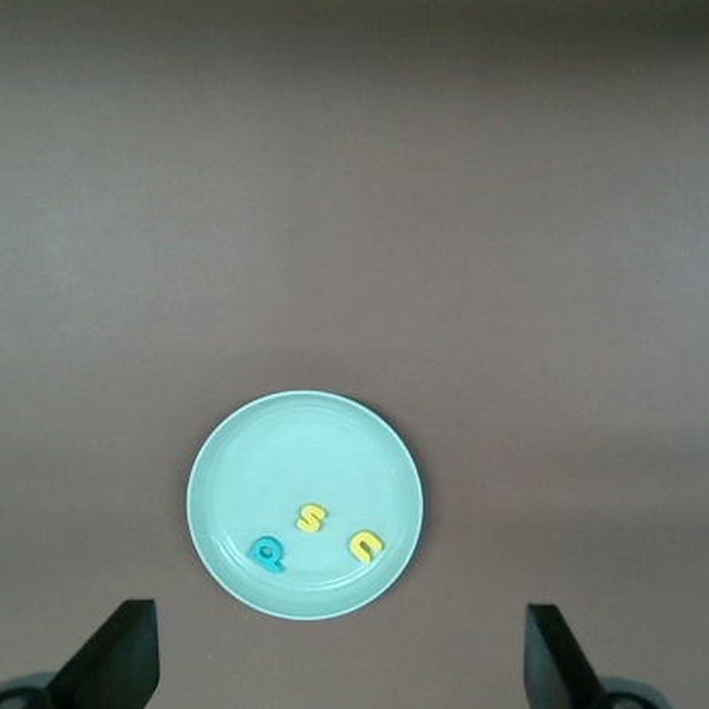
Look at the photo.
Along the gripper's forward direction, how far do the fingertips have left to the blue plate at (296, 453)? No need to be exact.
About 15in
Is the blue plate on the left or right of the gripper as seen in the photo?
Left
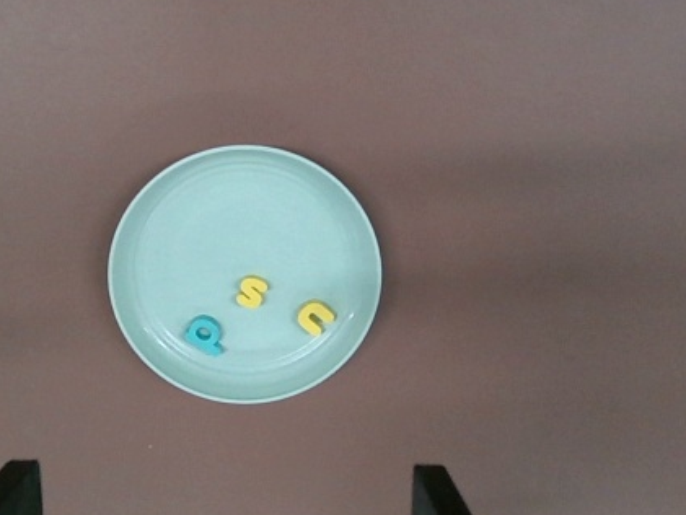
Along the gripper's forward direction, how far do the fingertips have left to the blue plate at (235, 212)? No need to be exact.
About 12in
